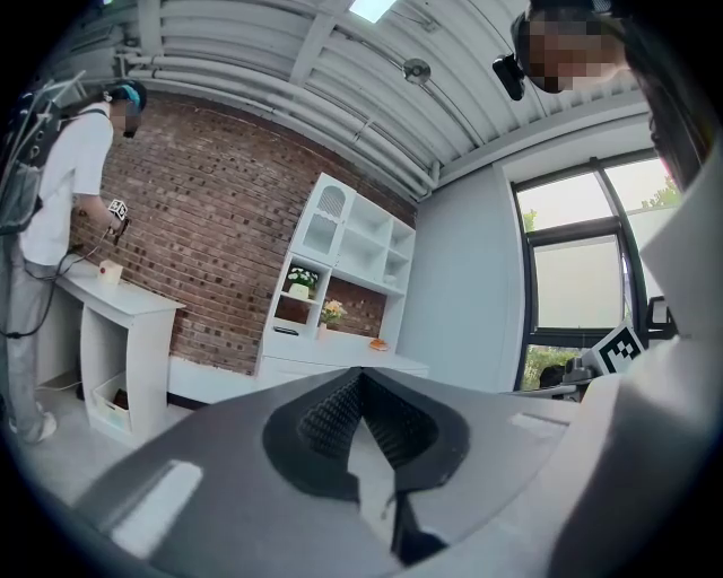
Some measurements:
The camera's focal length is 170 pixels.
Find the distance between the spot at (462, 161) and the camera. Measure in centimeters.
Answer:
about 151.2 cm
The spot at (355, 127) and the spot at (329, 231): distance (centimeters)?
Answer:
about 105.2 cm
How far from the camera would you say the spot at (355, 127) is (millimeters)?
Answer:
about 1192 mm
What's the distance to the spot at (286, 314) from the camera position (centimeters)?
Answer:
about 122.3 cm
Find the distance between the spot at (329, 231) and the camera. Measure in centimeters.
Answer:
about 115.3 cm
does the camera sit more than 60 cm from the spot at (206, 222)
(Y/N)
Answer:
Y
